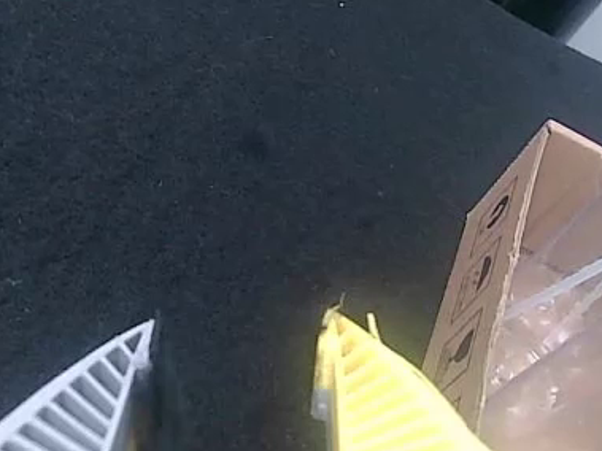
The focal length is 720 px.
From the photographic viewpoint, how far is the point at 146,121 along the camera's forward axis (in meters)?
0.253

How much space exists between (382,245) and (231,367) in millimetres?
78

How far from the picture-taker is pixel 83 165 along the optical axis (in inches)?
9.06

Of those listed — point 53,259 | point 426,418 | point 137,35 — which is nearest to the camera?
point 426,418

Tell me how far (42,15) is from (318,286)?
0.147 meters

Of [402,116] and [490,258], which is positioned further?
[402,116]

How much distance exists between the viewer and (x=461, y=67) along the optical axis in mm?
348

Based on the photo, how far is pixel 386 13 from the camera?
0.355 meters

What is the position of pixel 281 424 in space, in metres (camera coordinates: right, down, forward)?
(-0.005, 0.056, 0.200)

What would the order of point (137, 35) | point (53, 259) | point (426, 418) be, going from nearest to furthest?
point (426, 418) → point (53, 259) → point (137, 35)

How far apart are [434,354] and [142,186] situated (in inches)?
4.20

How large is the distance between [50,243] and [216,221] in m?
0.054

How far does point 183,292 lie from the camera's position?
214 mm

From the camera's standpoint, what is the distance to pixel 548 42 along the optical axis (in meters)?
0.395

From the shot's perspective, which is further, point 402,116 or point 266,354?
point 402,116

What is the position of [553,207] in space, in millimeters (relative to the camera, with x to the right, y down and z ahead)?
(85, -6, 253)

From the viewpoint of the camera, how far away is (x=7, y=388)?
0.584 ft

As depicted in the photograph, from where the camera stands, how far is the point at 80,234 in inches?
8.42

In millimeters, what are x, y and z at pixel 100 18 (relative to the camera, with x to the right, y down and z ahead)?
(-78, -81, 279)

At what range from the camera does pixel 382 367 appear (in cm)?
11.7

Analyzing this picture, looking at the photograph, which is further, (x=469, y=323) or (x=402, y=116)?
(x=402, y=116)

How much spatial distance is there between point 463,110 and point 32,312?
210 mm

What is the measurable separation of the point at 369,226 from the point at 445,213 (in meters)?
0.037
